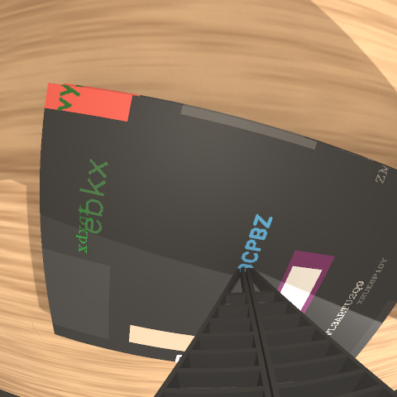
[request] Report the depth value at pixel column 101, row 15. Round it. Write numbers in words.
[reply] nine centimetres
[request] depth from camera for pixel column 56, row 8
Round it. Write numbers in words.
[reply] nine centimetres
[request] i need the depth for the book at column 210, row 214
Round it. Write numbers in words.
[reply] eleven centimetres
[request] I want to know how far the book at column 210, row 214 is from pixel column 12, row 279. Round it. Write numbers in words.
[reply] fourteen centimetres
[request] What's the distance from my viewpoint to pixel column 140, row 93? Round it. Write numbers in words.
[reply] ten centimetres
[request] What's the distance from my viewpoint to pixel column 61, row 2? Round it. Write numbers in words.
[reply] nine centimetres
